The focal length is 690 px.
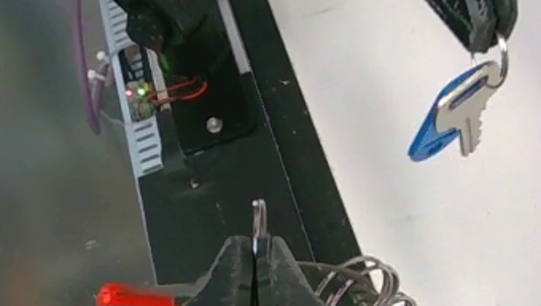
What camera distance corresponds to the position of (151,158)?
2.006ft

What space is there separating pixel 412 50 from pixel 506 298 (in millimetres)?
229

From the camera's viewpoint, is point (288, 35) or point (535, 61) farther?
point (288, 35)

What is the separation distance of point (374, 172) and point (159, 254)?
7.43 inches

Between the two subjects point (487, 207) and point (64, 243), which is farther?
point (64, 243)

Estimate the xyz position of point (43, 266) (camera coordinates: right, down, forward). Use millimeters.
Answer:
(-195, 98, 585)

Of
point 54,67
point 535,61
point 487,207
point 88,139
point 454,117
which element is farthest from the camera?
point 54,67

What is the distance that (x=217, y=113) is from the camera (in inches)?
24.13

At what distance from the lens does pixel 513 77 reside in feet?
1.874

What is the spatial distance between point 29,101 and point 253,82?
0.228 metres

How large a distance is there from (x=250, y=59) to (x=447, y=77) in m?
0.179

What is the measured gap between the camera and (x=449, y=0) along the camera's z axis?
0.616 ft

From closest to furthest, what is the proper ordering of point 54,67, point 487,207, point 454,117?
point 454,117, point 487,207, point 54,67

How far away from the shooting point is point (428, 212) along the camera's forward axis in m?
0.535

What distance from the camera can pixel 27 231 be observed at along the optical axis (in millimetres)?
606

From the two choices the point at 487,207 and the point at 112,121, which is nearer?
the point at 487,207

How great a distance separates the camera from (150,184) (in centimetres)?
59.9

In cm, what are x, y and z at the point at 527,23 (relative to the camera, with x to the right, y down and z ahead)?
(22.0, -11.1, 59.3)

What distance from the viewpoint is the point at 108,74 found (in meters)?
0.668

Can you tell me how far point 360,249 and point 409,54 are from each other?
183 millimetres

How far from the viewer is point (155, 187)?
0.597 m

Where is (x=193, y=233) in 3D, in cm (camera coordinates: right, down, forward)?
(-6.4, 6.7, 56.8)

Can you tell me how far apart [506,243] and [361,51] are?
21.2cm
